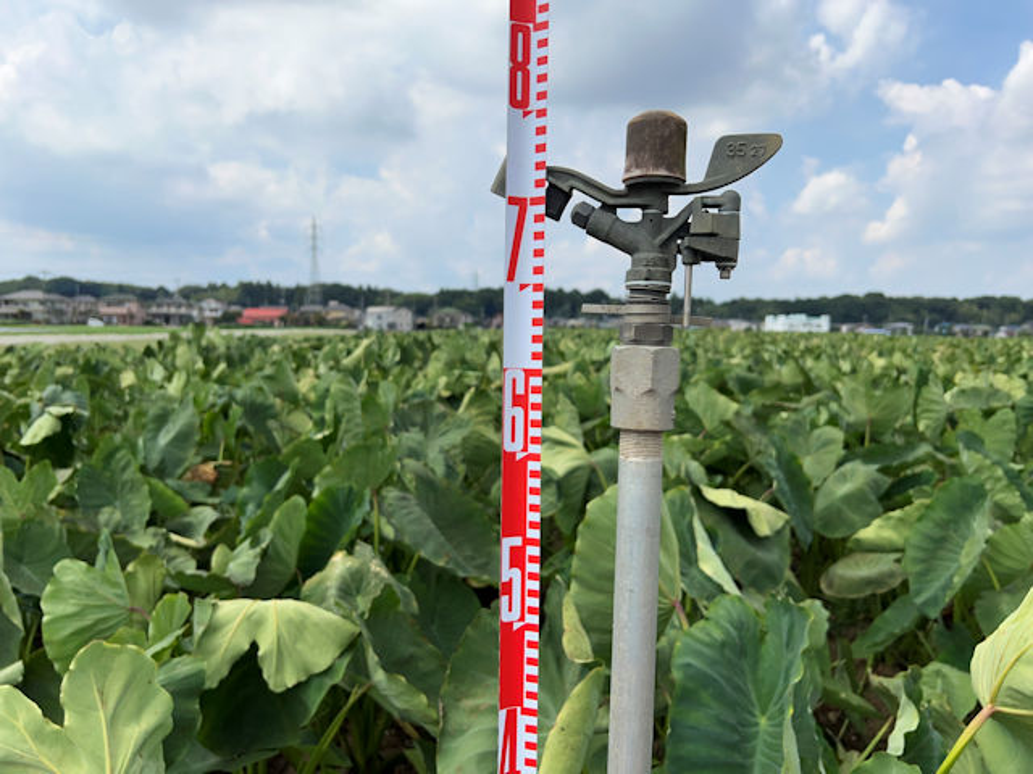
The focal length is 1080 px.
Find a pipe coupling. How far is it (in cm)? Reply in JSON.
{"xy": [643, 387], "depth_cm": 69.0}
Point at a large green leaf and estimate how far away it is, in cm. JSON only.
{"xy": [602, 571], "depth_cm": 94.7}
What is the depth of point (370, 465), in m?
1.279
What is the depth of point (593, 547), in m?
0.943
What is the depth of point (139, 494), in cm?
137.5
